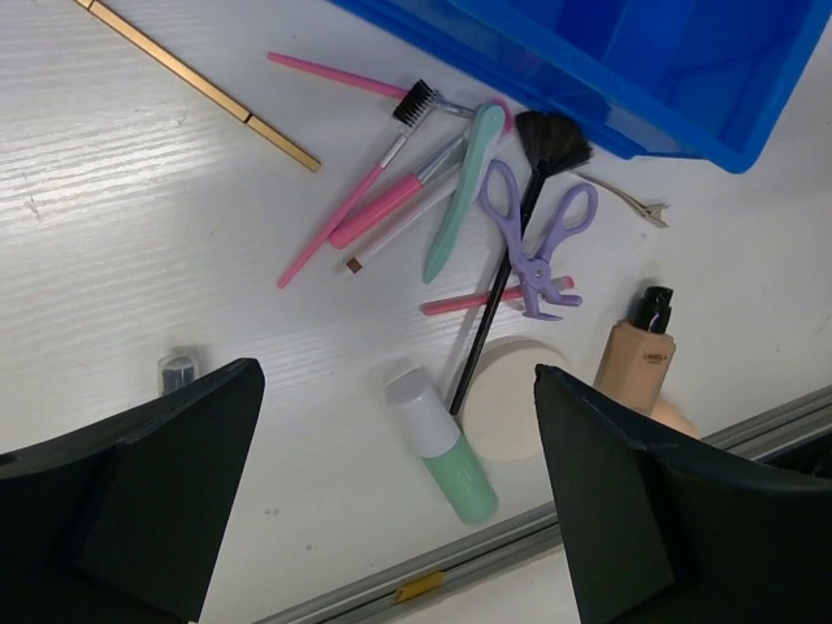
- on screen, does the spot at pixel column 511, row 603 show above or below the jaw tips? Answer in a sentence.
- In the photo, the spot at pixel column 511, row 603 is below the jaw tips.
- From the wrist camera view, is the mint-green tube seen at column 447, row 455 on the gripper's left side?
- no
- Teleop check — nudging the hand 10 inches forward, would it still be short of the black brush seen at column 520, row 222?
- no
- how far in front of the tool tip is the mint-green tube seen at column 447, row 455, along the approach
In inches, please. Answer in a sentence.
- The forward offset of the mint-green tube seen at column 447, row 455 from the gripper's fingertips along the gripper's axis is 2.1 inches.
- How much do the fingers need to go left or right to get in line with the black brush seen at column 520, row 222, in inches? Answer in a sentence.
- Seen from the wrist camera, the black brush seen at column 520, row 222 is offset from the fingertips by 2.6 inches to the right.
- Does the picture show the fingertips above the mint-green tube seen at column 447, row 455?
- Yes.
